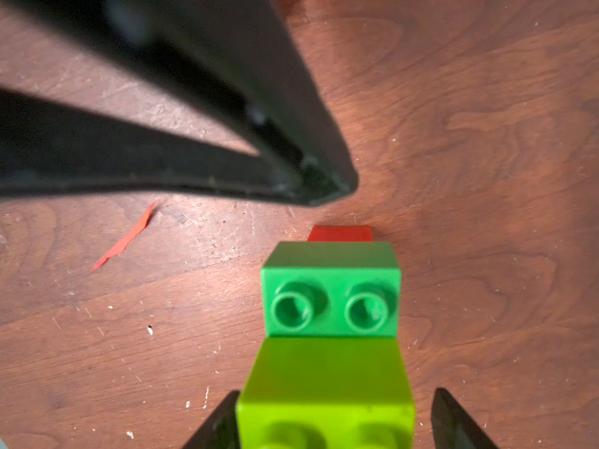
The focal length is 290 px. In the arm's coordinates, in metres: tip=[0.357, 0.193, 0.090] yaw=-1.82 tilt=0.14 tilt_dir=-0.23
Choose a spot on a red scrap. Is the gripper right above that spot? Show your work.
Red scrap: at (122, 242)
Where the gripper would land: (342, 288)
Offset right in the picture ≈ -0.128 m
Offset up in the picture ≈ 0.025 m
Picture right, in the arm's axes = (cos(yaw), sin(yaw)) = (cos(-1.82), sin(-1.82)) = (-0.247, -0.969)
Picture up, in the arm's axes = (-sin(yaw), cos(yaw)) = (0.969, -0.247)
Move = offset right × picture right + offset up × picture up = -0.128 × (-0.247, -0.969) + 0.025 × (0.969, -0.247) = (0.056, 0.118) m
New position = tip + move = (0.357, 0.193) + (0.056, 0.118) = (0.413, 0.311) m
Distance to move = √(0.056² + 0.118²) = 0.131 m
Lined up (within 0.02 m)? 0.131 ≥ 0.02, so no
